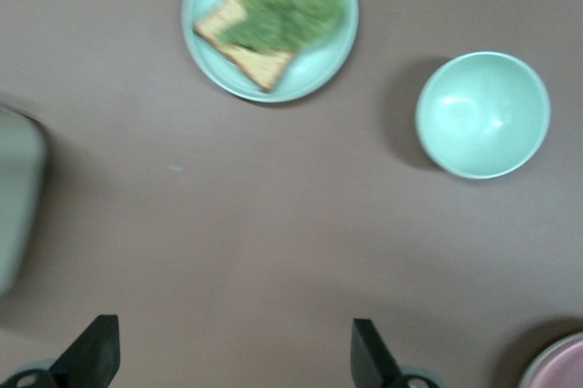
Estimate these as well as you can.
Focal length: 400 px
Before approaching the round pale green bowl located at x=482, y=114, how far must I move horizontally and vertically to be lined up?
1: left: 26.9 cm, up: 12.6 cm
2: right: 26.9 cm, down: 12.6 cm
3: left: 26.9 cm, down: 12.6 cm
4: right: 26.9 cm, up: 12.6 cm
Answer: 4: right: 26.9 cm, up: 12.6 cm
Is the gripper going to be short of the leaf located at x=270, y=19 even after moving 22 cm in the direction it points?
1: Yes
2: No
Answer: 1: Yes
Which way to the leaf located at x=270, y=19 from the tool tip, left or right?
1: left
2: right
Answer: 2: right
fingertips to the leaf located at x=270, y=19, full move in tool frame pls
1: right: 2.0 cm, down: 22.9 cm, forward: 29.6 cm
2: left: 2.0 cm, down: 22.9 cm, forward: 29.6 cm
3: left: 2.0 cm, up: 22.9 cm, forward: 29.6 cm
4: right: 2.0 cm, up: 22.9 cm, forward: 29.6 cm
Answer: 4: right: 2.0 cm, up: 22.9 cm, forward: 29.6 cm
